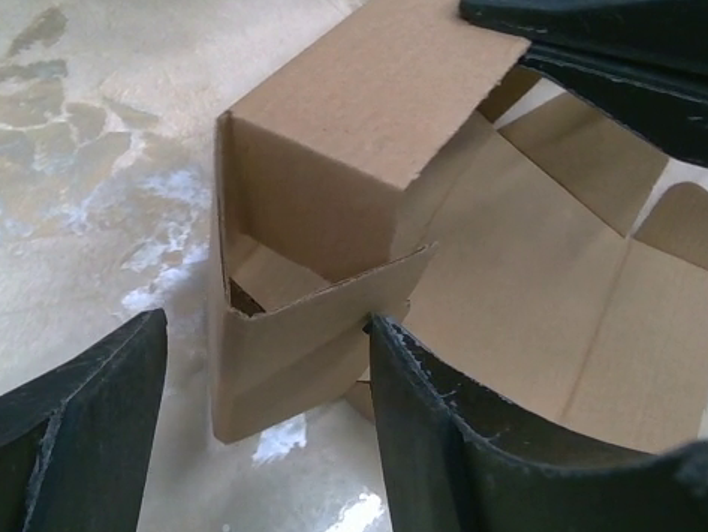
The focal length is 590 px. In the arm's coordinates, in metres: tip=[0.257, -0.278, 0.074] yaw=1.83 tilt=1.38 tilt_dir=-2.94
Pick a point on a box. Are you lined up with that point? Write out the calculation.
Box: at (374, 194)
Where the gripper would land if it went straight down: (267, 329)
Offset right in the picture ≈ 0.013 m
Offset up in the picture ≈ 0.017 m
Picture right, in the arm's axes = (cos(yaw), sin(yaw)) = (cos(1.83), sin(1.83)) = (-0.256, 0.967)
Picture up, in the arm's axes = (-sin(yaw), cos(yaw)) = (-0.967, -0.256)
Move = offset right × picture right + offset up × picture up = 0.013 × (-0.256, 0.967) + 0.017 × (-0.967, -0.256) = (-0.020, 0.008) m
New position = tip + move = (0.257, -0.278) + (-0.020, 0.008) = (0.237, -0.270) m
Distance to move = √((-0.020)² + 0.008²) = 0.022 m
Lined up (within 0.02 m)? 0.022 ≥ 0.02, so no
